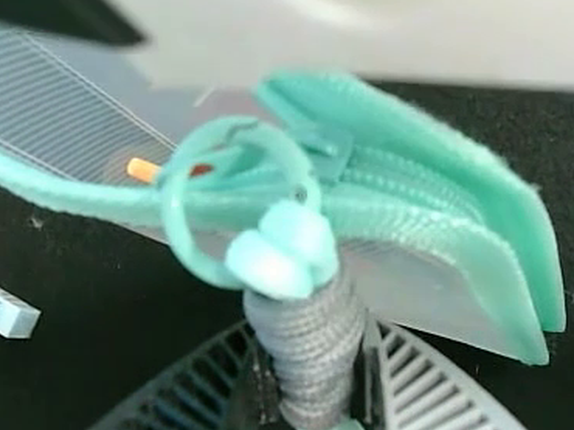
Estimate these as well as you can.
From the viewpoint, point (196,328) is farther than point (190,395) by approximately two hundred nineteen millimetres.
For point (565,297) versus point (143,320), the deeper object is point (143,320).
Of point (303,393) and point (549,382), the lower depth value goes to point (303,393).
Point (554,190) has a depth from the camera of two hundred eighty-six millimetres.
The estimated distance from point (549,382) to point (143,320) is one hundred eighty-four millimetres.
